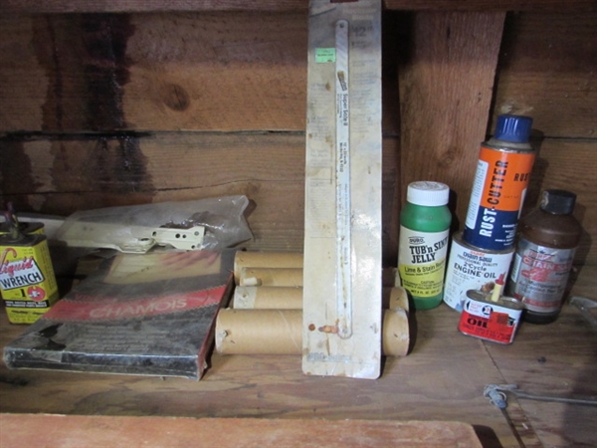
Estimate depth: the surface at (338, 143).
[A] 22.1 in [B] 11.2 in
[A] 22.1 in
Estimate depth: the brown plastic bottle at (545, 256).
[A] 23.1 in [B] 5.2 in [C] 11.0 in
[A] 23.1 in
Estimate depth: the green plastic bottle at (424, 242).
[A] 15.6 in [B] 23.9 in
[B] 23.9 in
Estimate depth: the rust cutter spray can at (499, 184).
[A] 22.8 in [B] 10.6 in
[A] 22.8 in
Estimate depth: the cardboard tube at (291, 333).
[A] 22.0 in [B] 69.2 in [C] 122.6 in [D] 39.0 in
[A] 22.0 in
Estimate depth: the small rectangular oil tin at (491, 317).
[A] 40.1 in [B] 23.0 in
[B] 23.0 in
